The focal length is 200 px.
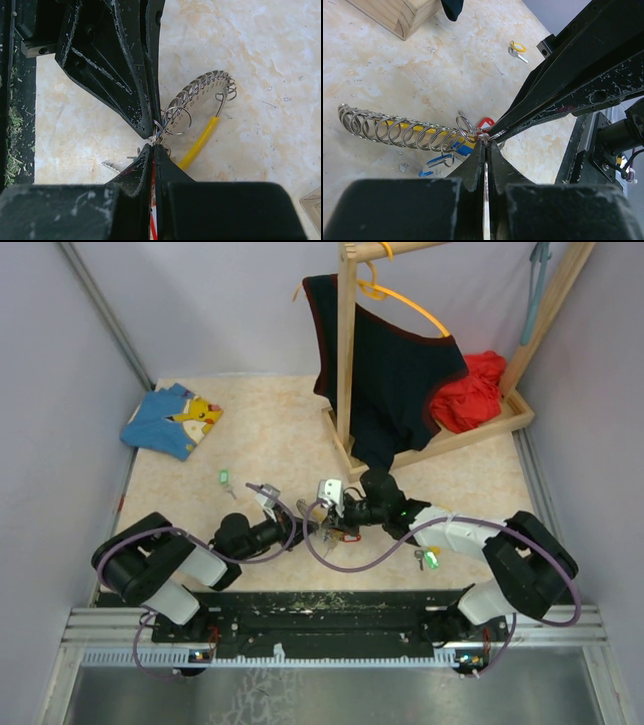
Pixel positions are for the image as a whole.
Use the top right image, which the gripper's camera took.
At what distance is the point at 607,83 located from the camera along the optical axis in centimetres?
11.5

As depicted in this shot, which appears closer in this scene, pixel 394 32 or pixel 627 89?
pixel 627 89

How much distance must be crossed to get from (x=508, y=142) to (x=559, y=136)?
131mm

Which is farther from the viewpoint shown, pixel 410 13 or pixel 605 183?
pixel 605 183

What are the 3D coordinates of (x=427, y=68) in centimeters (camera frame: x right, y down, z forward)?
(-7.7, -6.8, 25.6)

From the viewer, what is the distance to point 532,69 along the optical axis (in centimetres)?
42.1

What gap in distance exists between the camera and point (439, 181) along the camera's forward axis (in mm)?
34

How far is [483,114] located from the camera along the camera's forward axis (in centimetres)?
27.6

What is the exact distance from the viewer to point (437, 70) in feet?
0.868

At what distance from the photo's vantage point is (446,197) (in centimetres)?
3.2

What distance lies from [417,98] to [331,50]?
0.309 ft

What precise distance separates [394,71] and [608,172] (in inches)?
16.39

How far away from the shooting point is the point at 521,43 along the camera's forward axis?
1.481ft

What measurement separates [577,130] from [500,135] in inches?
14.28

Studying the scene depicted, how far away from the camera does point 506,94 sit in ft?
1.076

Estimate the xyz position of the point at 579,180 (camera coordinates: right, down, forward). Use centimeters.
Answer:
(16.0, 10.2, 33.0)
